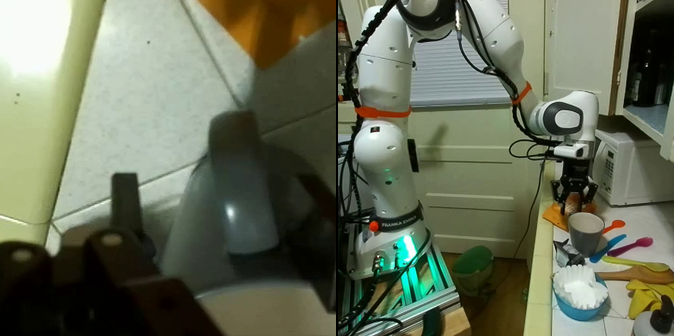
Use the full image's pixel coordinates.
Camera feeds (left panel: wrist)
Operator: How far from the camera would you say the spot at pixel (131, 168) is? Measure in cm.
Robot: The distance from the camera to the spot at pixel (131, 168) is 26.9 cm.
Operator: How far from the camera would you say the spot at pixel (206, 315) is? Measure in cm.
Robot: The distance from the camera to the spot at pixel (206, 315) is 9.6 cm.
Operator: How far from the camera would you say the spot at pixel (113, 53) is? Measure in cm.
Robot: The distance from the camera to the spot at pixel (113, 53) is 23.6 cm.
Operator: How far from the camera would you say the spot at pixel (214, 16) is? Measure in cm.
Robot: The distance from the camera to the spot at pixel (214, 16) is 22.1 cm.
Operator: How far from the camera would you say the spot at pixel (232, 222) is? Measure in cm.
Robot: The distance from the camera to the spot at pixel (232, 222) is 17.1 cm.
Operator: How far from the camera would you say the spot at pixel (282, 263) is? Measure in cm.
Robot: The distance from the camera to the spot at pixel (282, 263) is 16.8 cm.
